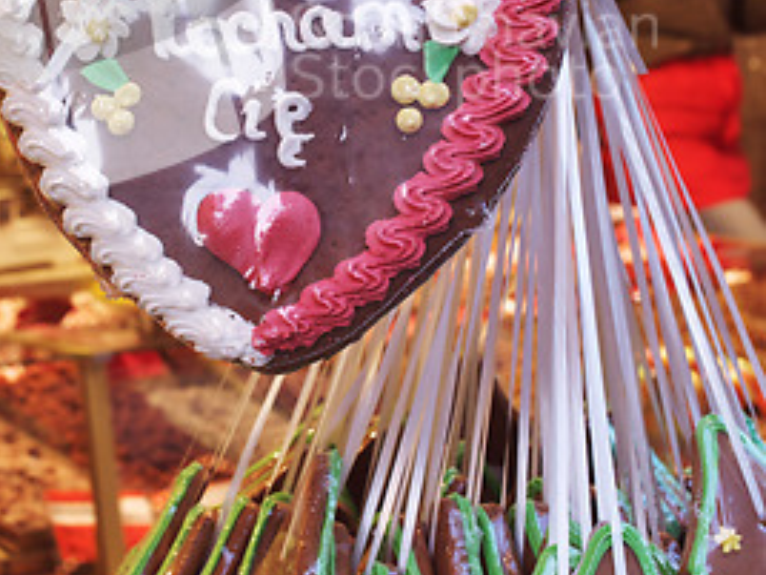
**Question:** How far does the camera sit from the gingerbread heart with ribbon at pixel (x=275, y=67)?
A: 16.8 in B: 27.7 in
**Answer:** B

